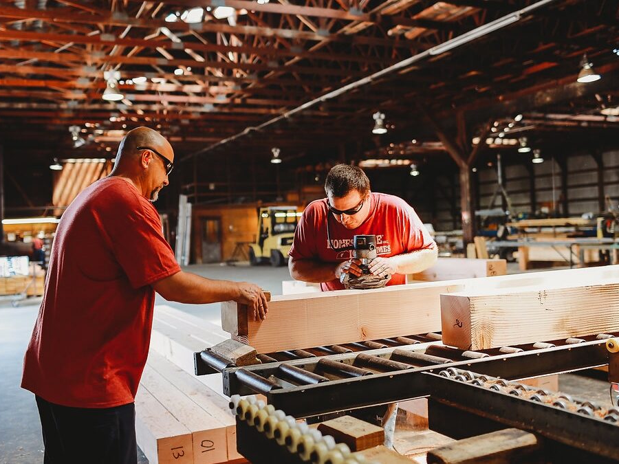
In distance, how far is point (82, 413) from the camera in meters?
2.11

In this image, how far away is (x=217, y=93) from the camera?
13.7 metres

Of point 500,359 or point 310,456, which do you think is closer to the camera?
point 310,456

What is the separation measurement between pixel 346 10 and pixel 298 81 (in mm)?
3990

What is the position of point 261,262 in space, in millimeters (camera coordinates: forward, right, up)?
(24349, -2062, -1333)

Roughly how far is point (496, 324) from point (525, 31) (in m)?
9.23

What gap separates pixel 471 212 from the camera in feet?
50.3

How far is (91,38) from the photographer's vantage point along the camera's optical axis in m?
9.26

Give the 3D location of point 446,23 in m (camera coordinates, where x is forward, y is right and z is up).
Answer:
(9.71, 2.33, 3.56)

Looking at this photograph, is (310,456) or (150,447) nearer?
(310,456)

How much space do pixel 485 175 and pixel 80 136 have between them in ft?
75.7

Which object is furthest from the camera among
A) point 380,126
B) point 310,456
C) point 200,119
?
point 200,119

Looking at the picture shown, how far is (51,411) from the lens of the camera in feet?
7.15

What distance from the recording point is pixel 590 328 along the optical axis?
2450 mm

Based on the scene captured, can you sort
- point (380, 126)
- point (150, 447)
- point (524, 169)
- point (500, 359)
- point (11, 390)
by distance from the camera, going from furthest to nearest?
point (524, 169), point (380, 126), point (11, 390), point (150, 447), point (500, 359)

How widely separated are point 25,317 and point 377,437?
11727 millimetres

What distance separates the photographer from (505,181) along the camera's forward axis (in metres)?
31.9

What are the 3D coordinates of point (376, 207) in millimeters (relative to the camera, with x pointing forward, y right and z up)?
(3578, 423, 156)

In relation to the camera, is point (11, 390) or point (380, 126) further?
point (380, 126)

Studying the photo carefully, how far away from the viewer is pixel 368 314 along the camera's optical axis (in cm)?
255

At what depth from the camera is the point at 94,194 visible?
7.03ft

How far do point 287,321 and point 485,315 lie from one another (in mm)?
796

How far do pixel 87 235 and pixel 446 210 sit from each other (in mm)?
34527
